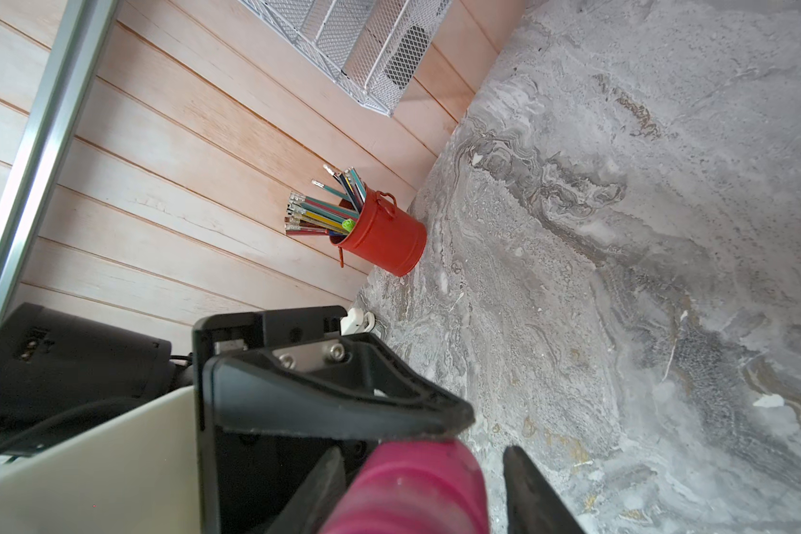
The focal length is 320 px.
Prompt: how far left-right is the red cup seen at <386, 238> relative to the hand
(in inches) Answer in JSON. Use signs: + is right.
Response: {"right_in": -2.5}

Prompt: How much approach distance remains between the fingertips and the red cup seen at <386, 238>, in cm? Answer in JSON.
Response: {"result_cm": 37.5}

